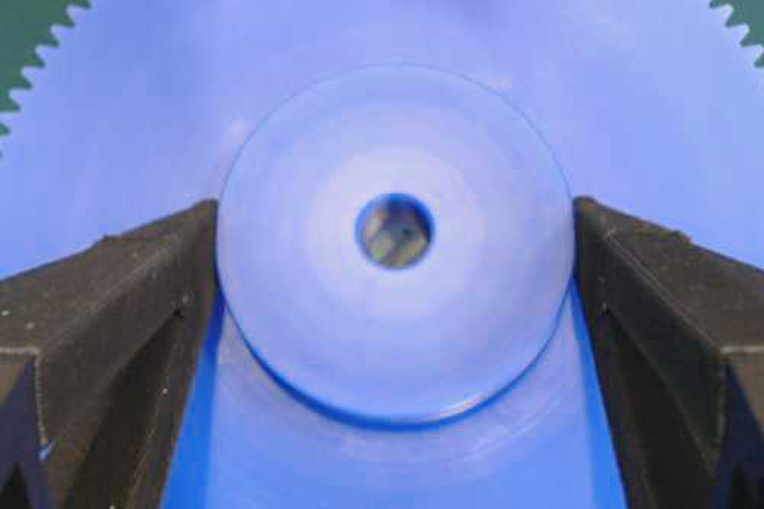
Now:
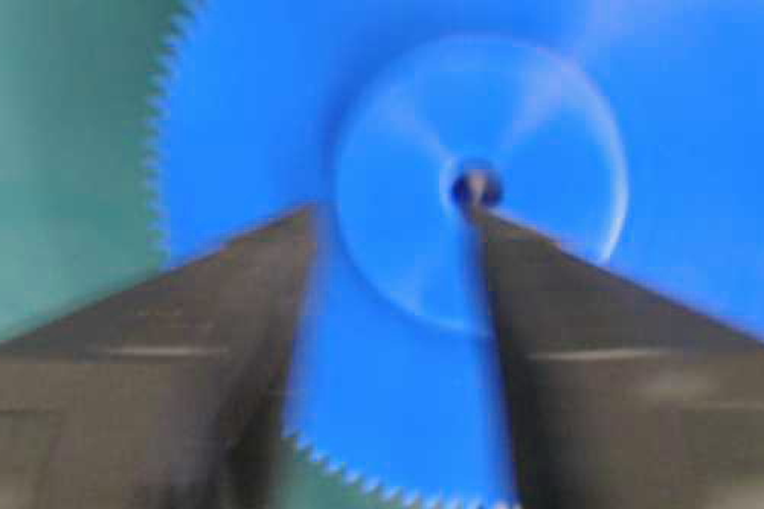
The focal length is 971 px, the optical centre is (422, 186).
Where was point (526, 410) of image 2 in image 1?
on the gripper
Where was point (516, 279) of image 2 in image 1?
on the gripper
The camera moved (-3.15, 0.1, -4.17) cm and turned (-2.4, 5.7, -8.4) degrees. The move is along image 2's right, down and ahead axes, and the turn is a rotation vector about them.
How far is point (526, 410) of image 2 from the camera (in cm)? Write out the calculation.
In image 1: it moves with the camera, so can't triangulate
Estimated depth ≈ 9.0 cm
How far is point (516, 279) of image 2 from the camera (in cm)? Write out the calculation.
In image 1: it moves with the camera, so can't triangulate
Estimated depth ≈ 11.7 cm
